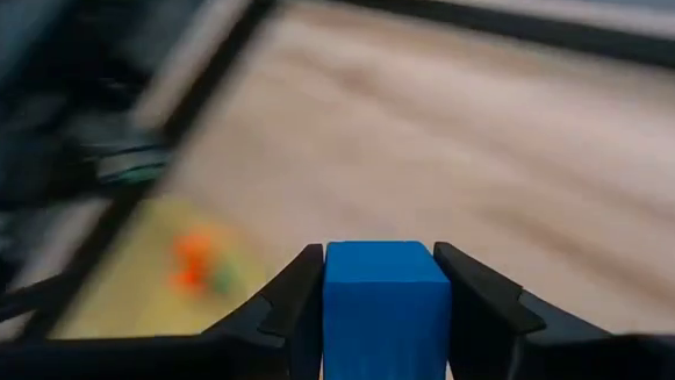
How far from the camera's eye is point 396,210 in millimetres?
315

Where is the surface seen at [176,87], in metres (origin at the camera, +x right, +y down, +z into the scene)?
(-0.240, -0.152, 0.570)

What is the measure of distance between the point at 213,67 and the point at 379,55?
267 mm

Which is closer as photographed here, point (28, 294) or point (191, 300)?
point (191, 300)

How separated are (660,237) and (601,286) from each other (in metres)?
0.044

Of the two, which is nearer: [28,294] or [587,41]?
[587,41]

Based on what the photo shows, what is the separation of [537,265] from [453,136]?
0.120 m

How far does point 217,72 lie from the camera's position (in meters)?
0.538

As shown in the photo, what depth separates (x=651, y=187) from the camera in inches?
8.91

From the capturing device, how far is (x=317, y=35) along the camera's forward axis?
1.483 feet

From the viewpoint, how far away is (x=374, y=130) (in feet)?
1.169

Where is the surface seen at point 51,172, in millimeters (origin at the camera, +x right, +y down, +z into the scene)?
(-334, -20, 448)

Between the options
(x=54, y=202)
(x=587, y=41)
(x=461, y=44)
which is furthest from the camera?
(x=54, y=202)

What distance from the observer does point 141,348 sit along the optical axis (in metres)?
0.036

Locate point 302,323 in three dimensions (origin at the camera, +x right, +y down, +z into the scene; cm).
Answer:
(-0.6, 2.4, 6.8)

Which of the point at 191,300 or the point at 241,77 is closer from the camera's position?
the point at 191,300

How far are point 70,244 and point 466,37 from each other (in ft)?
1.929

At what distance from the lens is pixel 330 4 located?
460 mm

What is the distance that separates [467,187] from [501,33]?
0.456 feet

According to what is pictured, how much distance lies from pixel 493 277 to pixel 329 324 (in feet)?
0.121

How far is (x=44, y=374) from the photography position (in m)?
0.037

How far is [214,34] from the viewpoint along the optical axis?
1.853ft

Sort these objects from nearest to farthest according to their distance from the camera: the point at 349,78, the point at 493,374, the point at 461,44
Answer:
the point at 493,374
the point at 461,44
the point at 349,78
